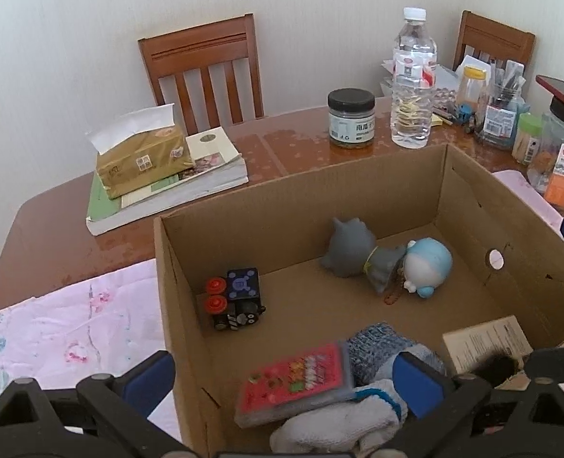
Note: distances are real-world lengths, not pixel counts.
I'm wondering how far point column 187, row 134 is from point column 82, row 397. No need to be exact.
about 1222 mm
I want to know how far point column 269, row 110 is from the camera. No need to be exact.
about 1311 mm
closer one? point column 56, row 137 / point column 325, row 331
point column 325, row 331
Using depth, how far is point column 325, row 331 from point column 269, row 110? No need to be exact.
about 1152 mm
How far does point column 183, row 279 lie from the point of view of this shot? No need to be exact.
about 300 mm
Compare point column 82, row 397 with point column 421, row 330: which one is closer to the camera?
point column 82, row 397
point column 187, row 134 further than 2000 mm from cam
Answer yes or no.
no
